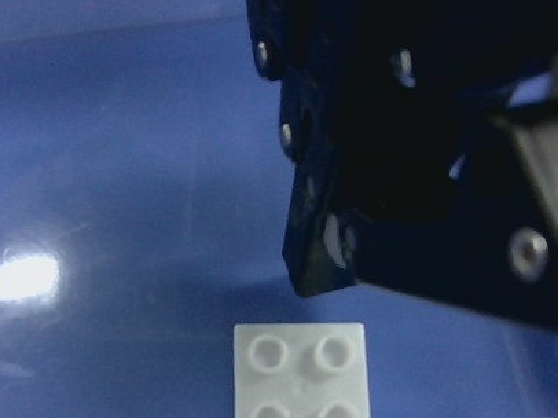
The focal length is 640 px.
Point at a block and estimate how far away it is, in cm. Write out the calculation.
Pixel: (303, 407)
Edge pixels: (236, 392), (368, 390)
Apparent size = √((368 − 236)² + (392 − 390)²) = 132 px
Real size ≈ 3.2 cm
Distance from the camera = focal length × real size / apparent size = 640 × 3.2 / 132 = 15.5 cm
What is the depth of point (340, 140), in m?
0.101
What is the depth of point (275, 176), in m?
0.190
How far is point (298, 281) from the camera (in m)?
0.156
